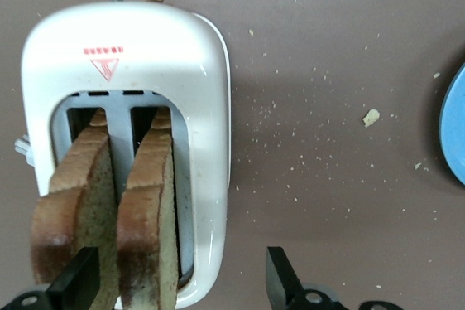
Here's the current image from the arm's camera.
offset from gripper axis to the blue plate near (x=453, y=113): 26.5 centimetres to the right / 7.0 centimetres up.
pre-approach end effector alignment for the slice near (x=147, y=249): 1.4 centimetres to the left / 1.4 centimetres up.
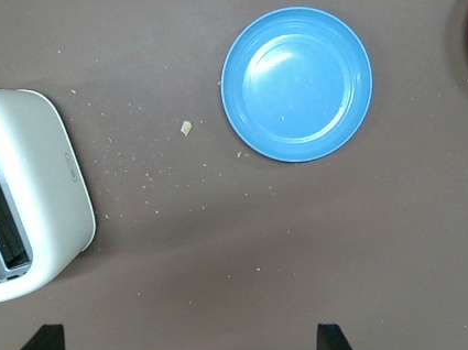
offset from gripper axis to the toaster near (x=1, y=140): 20.5 centimetres to the left / 7.1 centimetres up.
